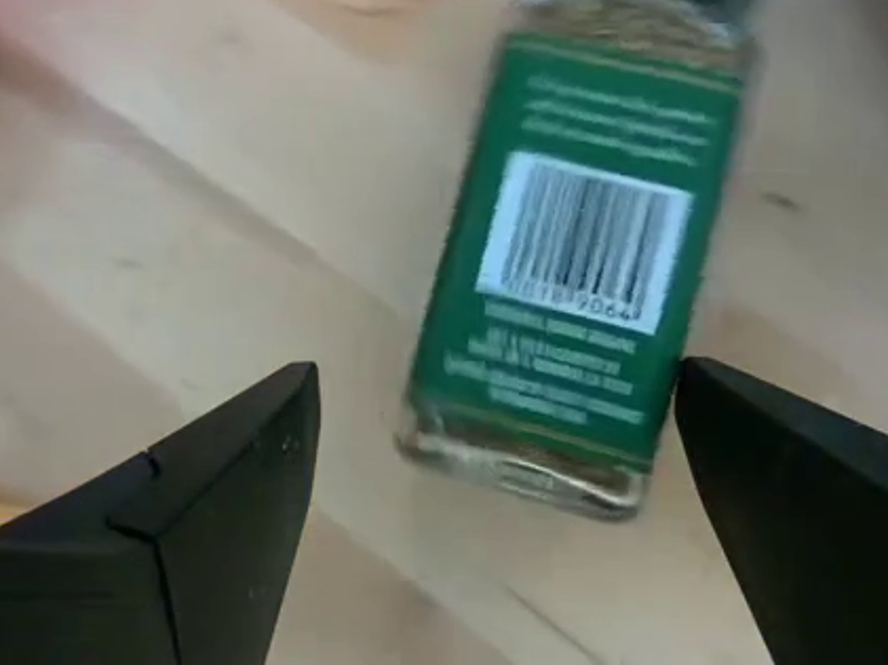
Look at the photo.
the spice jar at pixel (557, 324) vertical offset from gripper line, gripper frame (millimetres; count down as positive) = -12
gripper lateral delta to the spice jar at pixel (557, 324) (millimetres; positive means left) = -7
